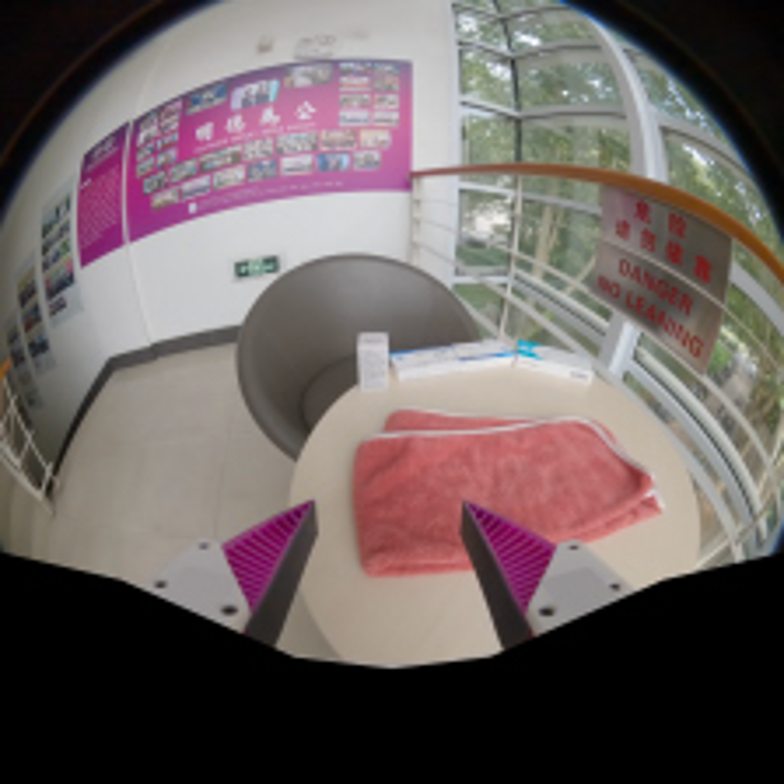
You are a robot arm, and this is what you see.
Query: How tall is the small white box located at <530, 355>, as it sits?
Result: It's 23 mm tall.
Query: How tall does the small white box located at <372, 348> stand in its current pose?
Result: It's 72 mm tall.
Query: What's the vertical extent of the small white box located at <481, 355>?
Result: I'd say 20 mm.
